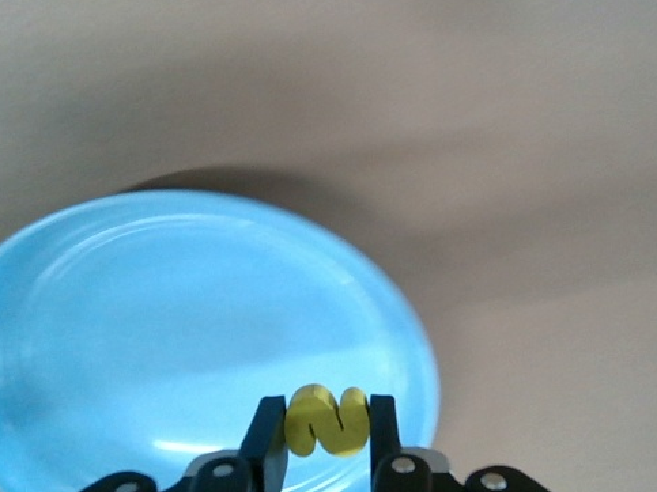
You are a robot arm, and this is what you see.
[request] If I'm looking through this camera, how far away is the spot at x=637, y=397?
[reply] Maybe 253 millimetres.
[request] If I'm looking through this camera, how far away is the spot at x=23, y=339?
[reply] Maybe 227 millimetres.
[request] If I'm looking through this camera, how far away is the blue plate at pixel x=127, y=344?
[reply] Maybe 232 millimetres.
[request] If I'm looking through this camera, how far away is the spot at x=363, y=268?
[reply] Maybe 200 millimetres.
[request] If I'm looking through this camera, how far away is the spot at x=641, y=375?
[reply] Maybe 247 millimetres.
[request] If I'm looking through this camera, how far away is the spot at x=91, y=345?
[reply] Maybe 232 millimetres.
